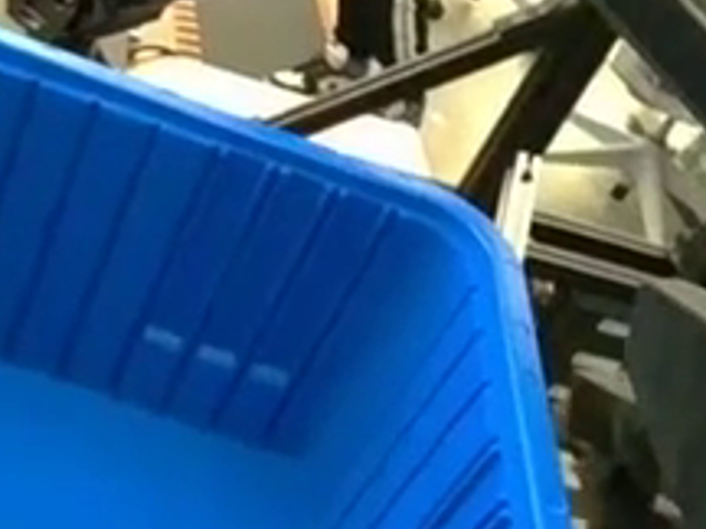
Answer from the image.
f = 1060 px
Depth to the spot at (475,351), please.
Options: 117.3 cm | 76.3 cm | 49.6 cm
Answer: 49.6 cm
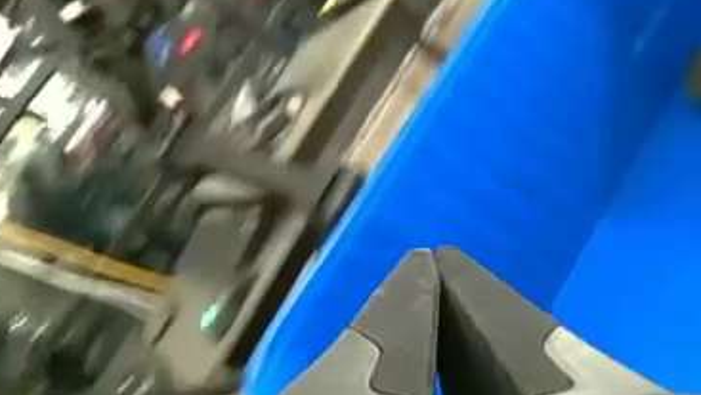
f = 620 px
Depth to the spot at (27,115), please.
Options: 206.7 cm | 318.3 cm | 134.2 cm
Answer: 318.3 cm
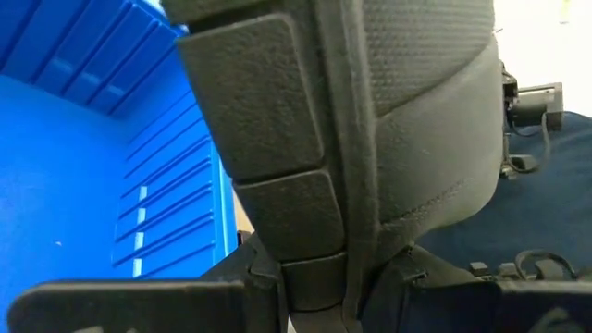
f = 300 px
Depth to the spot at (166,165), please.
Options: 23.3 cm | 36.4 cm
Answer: 36.4 cm
